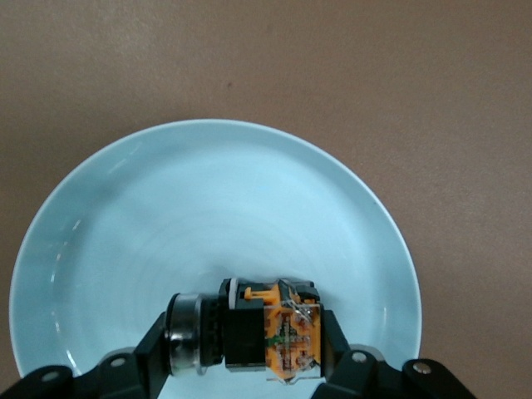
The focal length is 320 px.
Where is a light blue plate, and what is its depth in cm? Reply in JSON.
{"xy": [187, 205], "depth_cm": 15.6}
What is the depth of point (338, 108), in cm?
15.2
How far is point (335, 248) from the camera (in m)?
0.155
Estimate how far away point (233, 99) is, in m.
0.153
